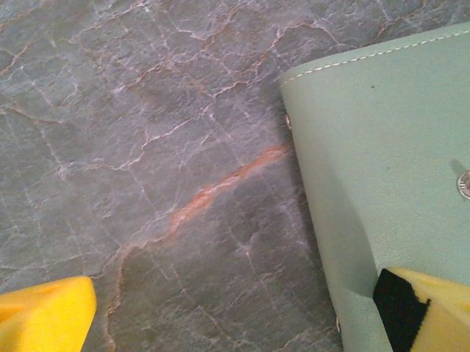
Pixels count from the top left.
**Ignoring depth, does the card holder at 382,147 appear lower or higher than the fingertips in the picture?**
In the picture, the card holder at 382,147 appears higher than the fingertips.

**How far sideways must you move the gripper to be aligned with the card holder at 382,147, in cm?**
4.7 centimetres to the right or so.

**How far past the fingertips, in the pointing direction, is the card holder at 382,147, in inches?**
Roughly 0.8 inches ahead of the tips.

